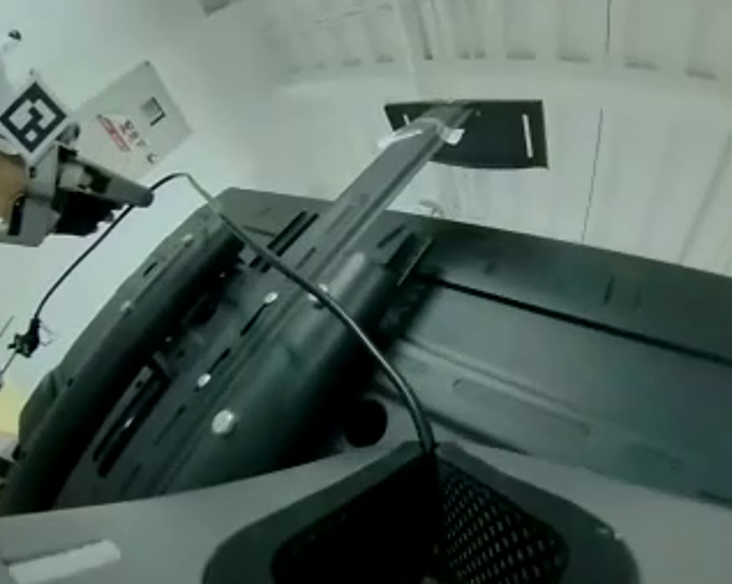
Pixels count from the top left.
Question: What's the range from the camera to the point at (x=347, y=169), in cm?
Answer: approximately 259 cm

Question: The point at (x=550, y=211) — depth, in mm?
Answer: approximately 1756 mm

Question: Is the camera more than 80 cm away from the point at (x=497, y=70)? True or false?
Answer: true

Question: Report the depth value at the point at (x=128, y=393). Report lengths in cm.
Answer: approximately 41 cm

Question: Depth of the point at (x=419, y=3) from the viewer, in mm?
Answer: approximately 1265 mm

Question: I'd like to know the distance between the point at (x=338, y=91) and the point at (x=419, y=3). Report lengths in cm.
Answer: approximately 65 cm

